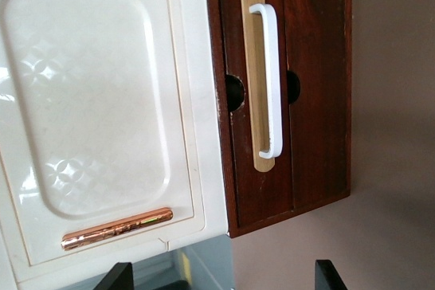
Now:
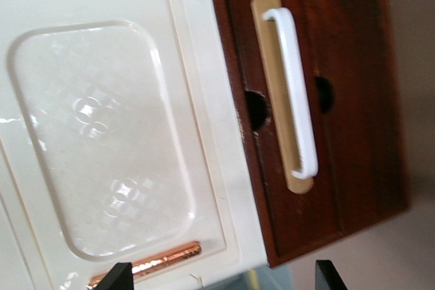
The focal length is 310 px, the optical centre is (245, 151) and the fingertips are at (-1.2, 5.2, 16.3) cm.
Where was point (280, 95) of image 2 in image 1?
[256, 83]
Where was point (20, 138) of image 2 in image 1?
[4, 87]
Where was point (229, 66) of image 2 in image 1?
[214, 49]
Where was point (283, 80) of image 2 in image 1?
[261, 69]
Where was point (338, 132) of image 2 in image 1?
[301, 122]
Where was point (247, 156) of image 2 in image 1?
[221, 134]
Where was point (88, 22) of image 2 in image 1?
out of view
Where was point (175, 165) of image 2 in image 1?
[156, 135]
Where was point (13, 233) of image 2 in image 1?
out of view
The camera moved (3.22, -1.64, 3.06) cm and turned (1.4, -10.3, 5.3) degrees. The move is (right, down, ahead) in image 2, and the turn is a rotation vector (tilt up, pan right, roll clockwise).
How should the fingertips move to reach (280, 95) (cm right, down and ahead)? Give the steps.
In image 1: (256, 83)
Lens distortion: small
With the camera's turn undone = (256, 83) rotated by (-1.4, 10.3, -5.3) degrees = (306, 86)
Parallax in x = 306 - 280 = 26 px
Pixels from centre = 306 - 245 = 61 px
Depth = (focal length · move right - pixels from centre · move ahead) / parallax = (310 · 3.22 - 61 · 3.06) / 26 = (998.2 - 186.66) / 26 = 811.54 / 26 = 31.2 cm
Right of the camera = (x - centre x) · depth / focal length = (280 - 245) · 31.2 / 310 = 3.5 cm
Down from the camera = (y - centre y) · depth / focal length = (95 - 151) · 31.2 / 310 = -5.6 cm
From the fingertips = (right, down, depth) - fingertips = (3.5, -5.6, 31.2) - (-1.2, 5.2, 16.3) = (4.7, -10.8, 14.9) cm
Between the fingers? no
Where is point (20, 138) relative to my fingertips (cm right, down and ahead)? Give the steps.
In image 1: (4, 87)
Lens distortion: small
With the camera's turn undone = (4, 87) rotated by (-1.4, 10.3, -5.3) degrees = (80, 119)
Parallax in x = 80 - 20 = 60 px
Pixels from centre = 80 - 245 = -165 px
Depth = (focal length · move right - pixels from centre · move ahead) / parallax = (310 · 3.22 - (-165) · 3.06) / 60 = (998.2 - (-504.9)) / 60 = 1503.1 / 60 = 25.1 cm
Right of the camera ≈ -18.4 cm
Down from the camera ≈ -1.1 cm
From the fingertips = (right, down, depth) - fingertips = (-18.4, -1.1, 25.1) - (-1.2, 5.2, 16.3) = (-17.2, -6.3, 8.8) cm
Between the fingers? no
